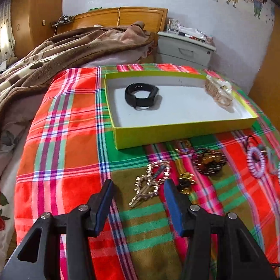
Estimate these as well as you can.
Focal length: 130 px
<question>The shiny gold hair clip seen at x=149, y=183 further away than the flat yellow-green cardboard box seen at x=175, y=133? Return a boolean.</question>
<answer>false</answer>
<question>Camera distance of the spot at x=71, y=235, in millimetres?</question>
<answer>roughly 47 millimetres</answer>
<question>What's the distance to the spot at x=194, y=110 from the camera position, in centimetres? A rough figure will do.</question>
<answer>roughly 21 centimetres</answer>
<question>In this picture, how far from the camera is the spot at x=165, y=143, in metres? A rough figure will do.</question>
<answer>roughly 0.16 metres</answer>
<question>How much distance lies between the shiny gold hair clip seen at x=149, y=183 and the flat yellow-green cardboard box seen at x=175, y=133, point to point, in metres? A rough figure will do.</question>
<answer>roughly 0.06 metres</answer>
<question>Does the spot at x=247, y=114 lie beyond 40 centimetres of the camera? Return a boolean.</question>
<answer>false</answer>
